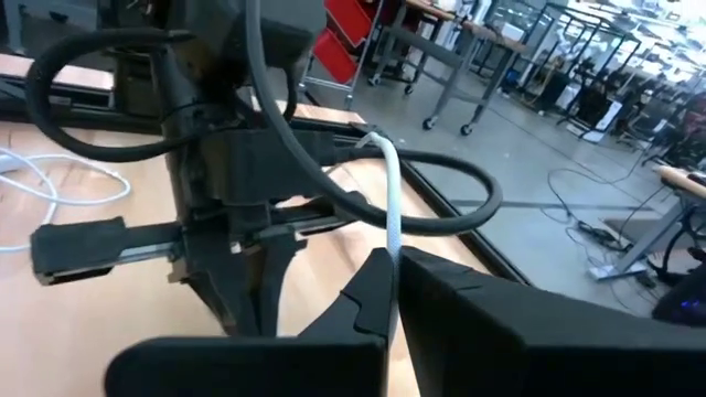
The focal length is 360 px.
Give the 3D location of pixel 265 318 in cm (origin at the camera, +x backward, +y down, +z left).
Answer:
(-21.0, 7.0, 5.3)

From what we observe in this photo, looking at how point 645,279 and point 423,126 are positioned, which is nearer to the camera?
point 645,279

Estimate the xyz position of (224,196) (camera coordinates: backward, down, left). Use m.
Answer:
(-0.173, -0.001, 0.063)

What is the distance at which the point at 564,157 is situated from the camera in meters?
4.10

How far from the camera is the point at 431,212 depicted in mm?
523

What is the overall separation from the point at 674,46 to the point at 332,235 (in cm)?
596.8

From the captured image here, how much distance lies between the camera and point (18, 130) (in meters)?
0.36

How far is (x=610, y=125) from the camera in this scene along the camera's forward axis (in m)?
4.90

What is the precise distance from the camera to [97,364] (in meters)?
0.21

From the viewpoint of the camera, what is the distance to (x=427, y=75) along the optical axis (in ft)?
12.77

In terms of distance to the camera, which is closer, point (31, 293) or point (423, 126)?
point (31, 293)

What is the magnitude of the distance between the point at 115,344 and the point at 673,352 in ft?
0.90

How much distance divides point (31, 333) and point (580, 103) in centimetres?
601.8

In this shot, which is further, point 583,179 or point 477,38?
point 583,179

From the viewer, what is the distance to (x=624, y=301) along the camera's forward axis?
1968 millimetres

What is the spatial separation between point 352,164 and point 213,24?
0.41 m

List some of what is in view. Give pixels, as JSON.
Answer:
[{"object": "thin white USB cable", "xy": [392, 210]}]

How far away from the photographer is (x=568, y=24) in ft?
15.62
